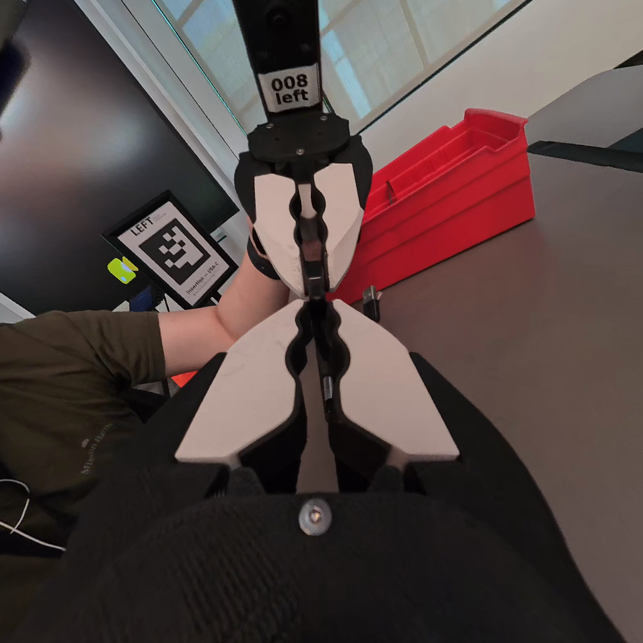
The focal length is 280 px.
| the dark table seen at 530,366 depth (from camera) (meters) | 0.207 |
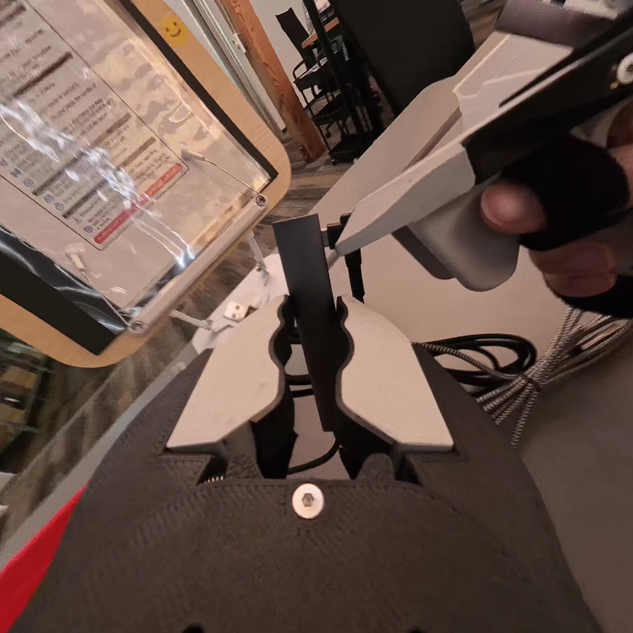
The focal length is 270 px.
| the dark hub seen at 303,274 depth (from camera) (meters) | 0.125 |
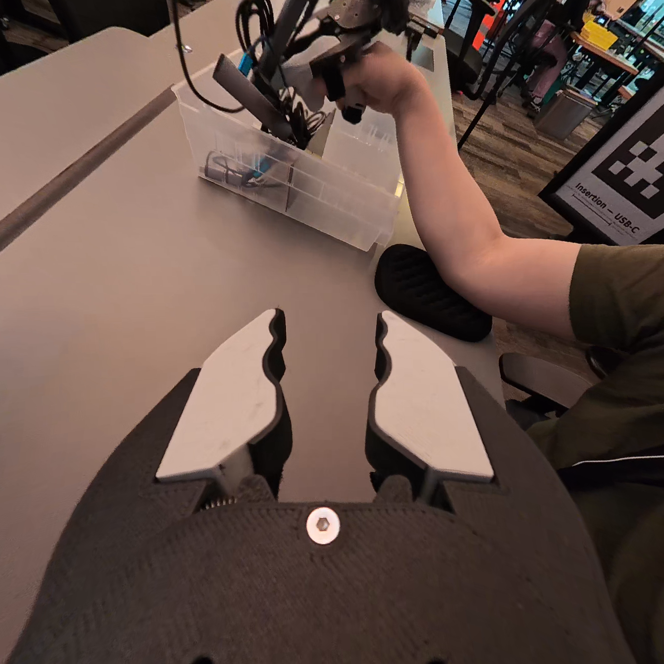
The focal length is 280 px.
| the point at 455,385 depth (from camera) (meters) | 0.084 |
